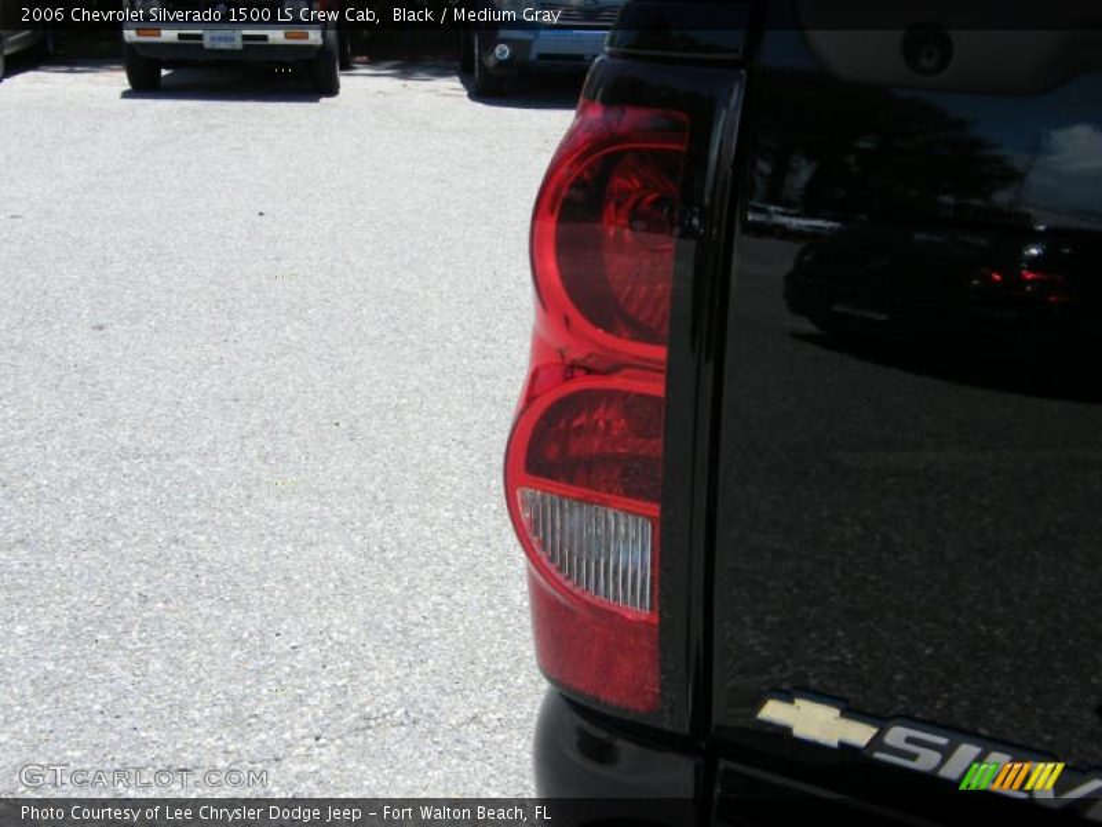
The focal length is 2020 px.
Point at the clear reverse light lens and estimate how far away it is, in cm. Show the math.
Location: (593, 546)
Edge pixels: (520, 495), (649, 587)
Span in pixels = √((649 − 520)² + (587 − 495)²) = 158 px
Real span ≈ 13.4 cm
Depth = focal length × real span ÷ span in pixels = 2020 × 13.4 ÷ 158 = 171.3 cm
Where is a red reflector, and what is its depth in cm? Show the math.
Location: (595, 649)
Edge pixels: (528, 590), (657, 693)
Span in pixels = √((657 − 528)² + (693 − 590)²) = 165 px
Real span ≈ 14.2 cm
Depth = focal length × real span ÷ span in pixels = 2020 × 14.2 ÷ 165 = 173.8 cm
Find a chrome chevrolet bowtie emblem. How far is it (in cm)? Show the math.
Location: (816, 721)
Edge pixels: (762, 706), (872, 736)
Span in pixels = √((872 − 762)² + (736 − 706)²) = 114 px
Real span ≈ 9.2 cm
Depth = focal length × real span ÷ span in pixels = 2020 × 9.2 ÷ 114 = 163.0 cm
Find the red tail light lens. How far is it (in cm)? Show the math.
Location: (601, 403)
Edge pixels: (588, 696), (613, 109)
Span in pixels = √((613 − 588)² + (696 − 109)²) = 588 px
Real span ≈ 48.2 cm
Depth = focal length × real span ÷ span in pixels = 2020 × 48.2 ÷ 588 = 165.6 cm
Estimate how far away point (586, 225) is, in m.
1.62
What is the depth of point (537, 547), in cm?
174.2
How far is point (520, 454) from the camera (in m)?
1.73
